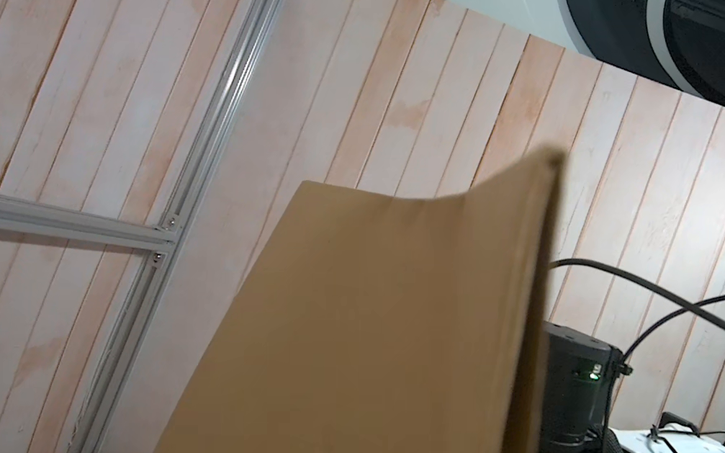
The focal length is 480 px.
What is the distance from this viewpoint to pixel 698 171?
74.4cm

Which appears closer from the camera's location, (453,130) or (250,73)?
(453,130)

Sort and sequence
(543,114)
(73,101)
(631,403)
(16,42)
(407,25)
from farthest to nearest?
(407,25)
(543,114)
(631,403)
(73,101)
(16,42)

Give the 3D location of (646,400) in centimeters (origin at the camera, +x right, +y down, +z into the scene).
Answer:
(46.6, 26.8, 71.7)

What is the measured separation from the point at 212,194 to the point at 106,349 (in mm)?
289

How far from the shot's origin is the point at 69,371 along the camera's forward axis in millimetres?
805

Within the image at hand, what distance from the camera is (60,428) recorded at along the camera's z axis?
0.825 m

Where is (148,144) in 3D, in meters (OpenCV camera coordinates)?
(-0.314, -0.113, 0.803)

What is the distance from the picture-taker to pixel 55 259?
719 millimetres

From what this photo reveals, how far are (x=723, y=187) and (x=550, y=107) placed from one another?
0.316m

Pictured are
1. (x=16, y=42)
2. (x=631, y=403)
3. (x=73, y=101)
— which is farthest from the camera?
(x=631, y=403)

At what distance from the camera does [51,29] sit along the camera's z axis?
61.8cm

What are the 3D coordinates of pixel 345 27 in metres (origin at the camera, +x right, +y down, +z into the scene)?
(-0.022, -0.328, 0.895)

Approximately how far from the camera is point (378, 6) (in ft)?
2.922

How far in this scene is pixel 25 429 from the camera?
75.9 centimetres

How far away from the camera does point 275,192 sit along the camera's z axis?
2.883ft

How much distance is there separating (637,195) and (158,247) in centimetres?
80.2

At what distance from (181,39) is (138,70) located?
0.278 feet

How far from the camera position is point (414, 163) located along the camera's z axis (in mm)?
846

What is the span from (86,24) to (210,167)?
28.2 centimetres

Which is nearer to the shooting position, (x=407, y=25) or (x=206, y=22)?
(x=206, y=22)

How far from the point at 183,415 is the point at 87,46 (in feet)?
2.042
